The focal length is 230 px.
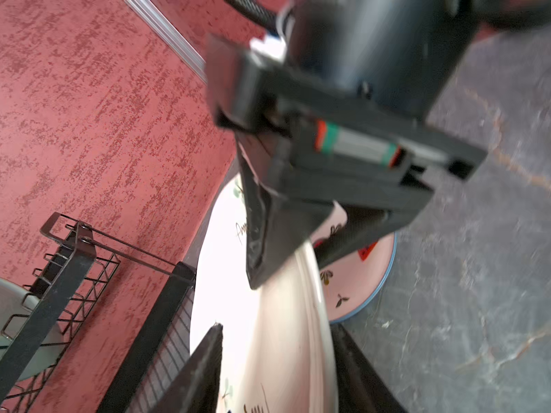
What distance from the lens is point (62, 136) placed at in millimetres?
475

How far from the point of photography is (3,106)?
42.0 cm

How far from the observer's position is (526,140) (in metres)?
0.238

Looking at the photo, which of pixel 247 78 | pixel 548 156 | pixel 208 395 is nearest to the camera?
pixel 247 78

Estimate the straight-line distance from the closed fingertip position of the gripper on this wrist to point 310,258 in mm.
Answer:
37

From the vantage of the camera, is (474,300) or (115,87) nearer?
(474,300)

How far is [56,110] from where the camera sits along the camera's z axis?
469mm

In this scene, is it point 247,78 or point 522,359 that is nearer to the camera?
point 247,78

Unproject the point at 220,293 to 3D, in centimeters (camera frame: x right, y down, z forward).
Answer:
(-4.4, 6.5, 18.7)

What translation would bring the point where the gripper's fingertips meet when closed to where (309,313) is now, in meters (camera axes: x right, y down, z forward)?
(0.013, -0.014, -0.010)

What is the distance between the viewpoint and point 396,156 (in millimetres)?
75

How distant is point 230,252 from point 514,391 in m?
0.231

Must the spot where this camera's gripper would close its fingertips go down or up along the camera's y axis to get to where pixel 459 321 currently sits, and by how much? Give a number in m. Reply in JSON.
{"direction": "down", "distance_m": 0.046}

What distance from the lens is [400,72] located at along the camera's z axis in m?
0.062

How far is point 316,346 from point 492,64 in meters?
0.415

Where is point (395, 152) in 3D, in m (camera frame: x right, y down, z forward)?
(0.037, -0.016, 0.072)

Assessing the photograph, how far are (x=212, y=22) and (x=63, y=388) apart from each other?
81.7 cm

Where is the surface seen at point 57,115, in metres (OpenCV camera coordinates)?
(-0.442, -0.172, 0.470)

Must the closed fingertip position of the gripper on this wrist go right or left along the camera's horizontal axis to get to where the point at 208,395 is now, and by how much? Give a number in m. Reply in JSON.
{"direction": "left", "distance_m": 0.022}

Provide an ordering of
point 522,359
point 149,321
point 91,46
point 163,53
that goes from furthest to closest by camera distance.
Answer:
point 163,53
point 91,46
point 149,321
point 522,359

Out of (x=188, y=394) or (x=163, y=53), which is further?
(x=163, y=53)

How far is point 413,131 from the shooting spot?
6.7 cm

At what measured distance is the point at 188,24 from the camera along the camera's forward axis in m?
0.578

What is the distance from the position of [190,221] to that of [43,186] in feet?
1.007

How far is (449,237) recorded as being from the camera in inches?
9.53

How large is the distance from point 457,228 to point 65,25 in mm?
766

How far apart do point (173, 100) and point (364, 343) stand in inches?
26.35
